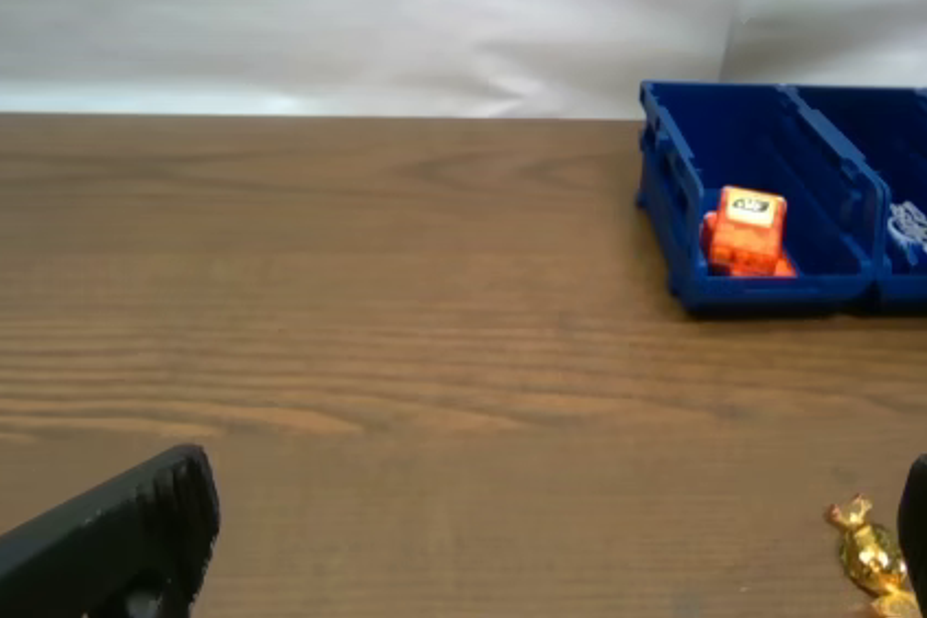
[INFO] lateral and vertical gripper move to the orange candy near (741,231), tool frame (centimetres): 9.0 right; 9.9 down
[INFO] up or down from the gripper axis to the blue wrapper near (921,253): down
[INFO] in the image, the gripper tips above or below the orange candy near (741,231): below
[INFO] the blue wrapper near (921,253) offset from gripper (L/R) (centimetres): 19.7 right
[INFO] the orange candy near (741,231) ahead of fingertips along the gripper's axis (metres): 0.285
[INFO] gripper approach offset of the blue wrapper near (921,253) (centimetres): 30.0
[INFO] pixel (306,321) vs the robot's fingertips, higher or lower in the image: higher
